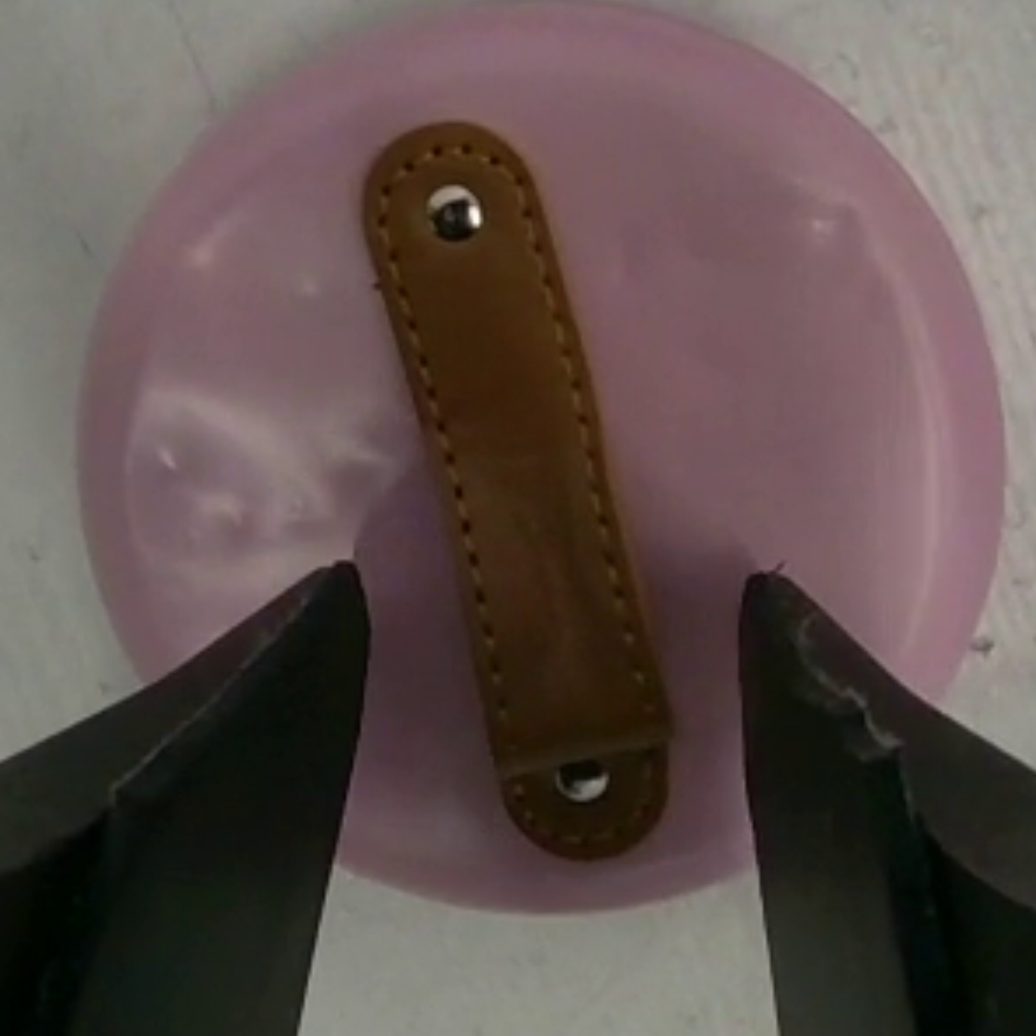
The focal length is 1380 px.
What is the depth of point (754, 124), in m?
0.141
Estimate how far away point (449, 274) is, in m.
0.142
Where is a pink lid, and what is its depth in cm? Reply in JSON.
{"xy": [764, 281], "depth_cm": 14.3}
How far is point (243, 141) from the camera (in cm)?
14.5
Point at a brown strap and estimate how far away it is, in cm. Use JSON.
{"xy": [453, 211], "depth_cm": 14.2}
